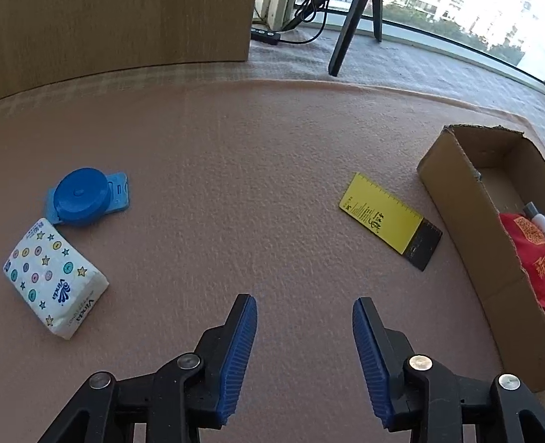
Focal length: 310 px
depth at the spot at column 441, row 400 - 5.7 centimeters
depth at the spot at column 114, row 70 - 31.7 centimeters
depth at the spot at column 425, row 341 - 20.0 centimeters
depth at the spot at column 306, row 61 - 37.4 centimeters
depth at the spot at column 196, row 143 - 26.9 centimeters
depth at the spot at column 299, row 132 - 29.2 centimeters
